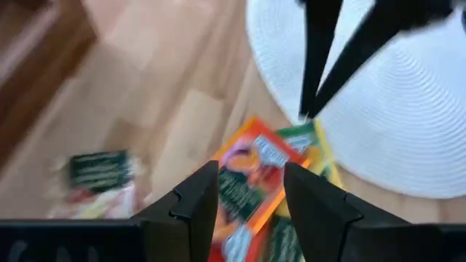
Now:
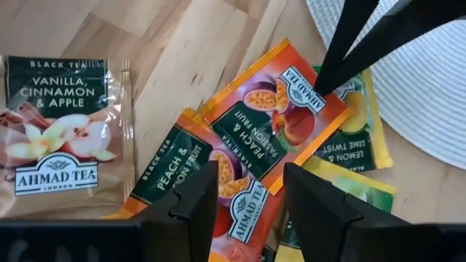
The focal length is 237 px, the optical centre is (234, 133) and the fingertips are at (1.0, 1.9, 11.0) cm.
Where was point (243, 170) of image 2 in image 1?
[230, 219]
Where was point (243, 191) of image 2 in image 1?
[232, 234]
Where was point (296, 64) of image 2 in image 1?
[263, 133]
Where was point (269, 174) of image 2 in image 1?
[252, 217]
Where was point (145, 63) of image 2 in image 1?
[156, 146]
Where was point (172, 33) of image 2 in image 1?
[172, 123]
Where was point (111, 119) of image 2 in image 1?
[133, 190]
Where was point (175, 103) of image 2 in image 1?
[178, 173]
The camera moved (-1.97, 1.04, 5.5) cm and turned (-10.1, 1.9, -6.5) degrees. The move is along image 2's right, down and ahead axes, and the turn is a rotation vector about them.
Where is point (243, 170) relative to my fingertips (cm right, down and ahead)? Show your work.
Same point in image 1: (230, 219)
Lens distortion: small
With the camera's turn undone = (230, 219) rotated by (10.1, -1.9, 6.5) degrees = (216, 173)
Parallax in x = 216 − 243 = -27 px
Pixels from centre = 216 − 234 = -18 px
Depth = (focal length × move right − pixels from centre × move ahead) ÷ parallax = (237 × (-1.97) − (-18) × 5.5) ÷ (-27) = (-466.89 − (-99)) ÷ (-27) = -367.89 ÷ (-27) = 13.6 cm
Right of the camera = (x − centre x) × depth ÷ focal length = (243 − 234) × 13.6 ÷ 237 = 0.5 cm
Down from the camera = (y − centre y) × depth ÷ focal length = (170 − 133) × 13.6 ÷ 237 = 2.1 cm
From the fingertips = (right, down, depth) − fingertips = (0.5, 2.1, 13.6) − (1.0, 1.9, 11.0) = (-0.5, 0.2, 2.6) cm
If I closed now, would that point be between the fingertips? no
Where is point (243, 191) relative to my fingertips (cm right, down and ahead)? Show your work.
Same point in image 1: (232, 234)
Lens distortion: small
With the camera's turn undone = (232, 234) rotated by (10.1, -1.9, 6.5) degrees = (216, 187)
Parallax in x = 216 − 243 = -27 px
Pixels from centre = 216 − 234 = -18 px
Depth = (focal length × move right − pixels from centre × move ahead) ÷ parallax = (237 × (-1.97) − (-18) × 5.5) ÷ (-27) = (-466.89 − (-99)) ÷ (-27) = -367.89 ÷ (-27) = 13.6 cm
Right of the camera = (x − centre x) × depth ÷ focal length = (243 − 234) × 13.6 ÷ 237 = 0.5 cm
Down from the camera = (y − centre y) × depth ÷ focal length = (191 − 133) × 13.6 ÷ 237 = 3.3 cm
From the fingertips = (right, down, depth) − fingertips = (0.5, 3.3, 13.6) − (1.0, 1.9, 11.0) = (-0.5, 1.4, 2.6) cm
If I closed now, would that point be between the fingertips? no
